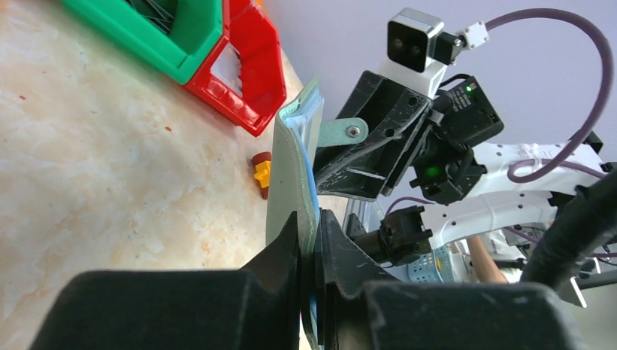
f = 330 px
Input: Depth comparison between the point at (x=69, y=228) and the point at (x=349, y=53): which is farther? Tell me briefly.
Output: I think the point at (x=349, y=53).
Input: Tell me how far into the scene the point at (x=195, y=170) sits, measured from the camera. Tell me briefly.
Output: Looks like 0.347 m.
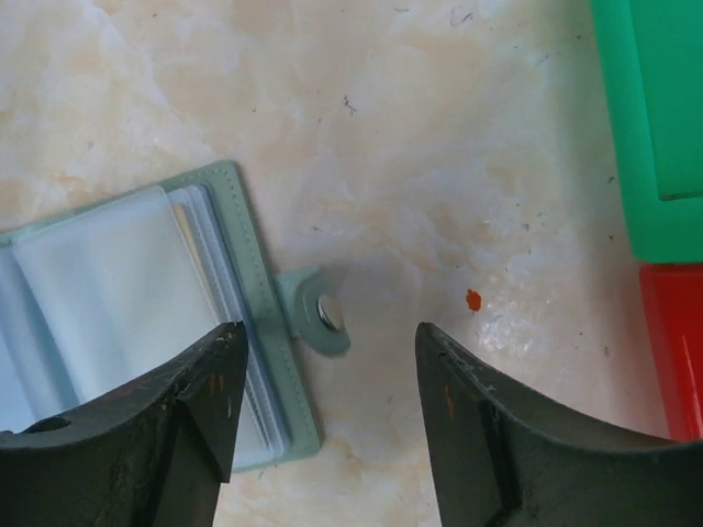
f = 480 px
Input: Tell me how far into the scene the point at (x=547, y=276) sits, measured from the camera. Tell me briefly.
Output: Looks like 0.152 m.
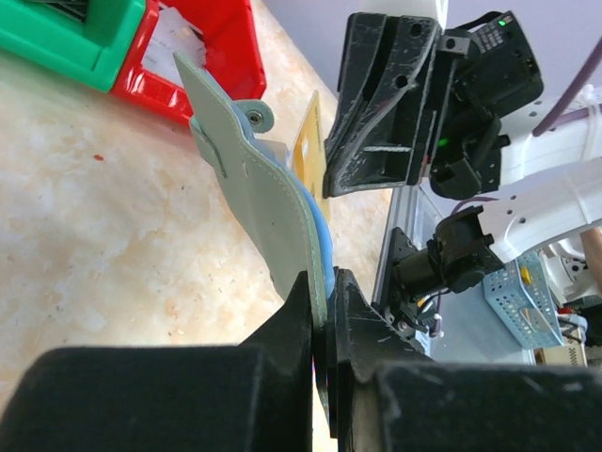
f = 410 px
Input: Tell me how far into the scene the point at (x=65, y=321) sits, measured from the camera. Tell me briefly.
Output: Looks like 0.251 m.
